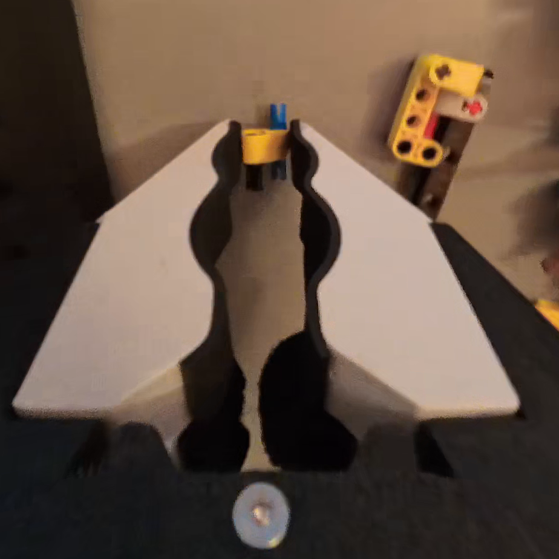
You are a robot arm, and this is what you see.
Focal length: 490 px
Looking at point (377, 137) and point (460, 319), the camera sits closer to point (460, 319).
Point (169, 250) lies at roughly 89 mm from the camera.
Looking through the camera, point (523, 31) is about 139 mm away.
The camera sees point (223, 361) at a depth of 81 mm.
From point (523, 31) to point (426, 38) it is 30 mm.
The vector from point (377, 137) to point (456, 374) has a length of 104 mm.
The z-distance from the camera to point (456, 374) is 72 mm.
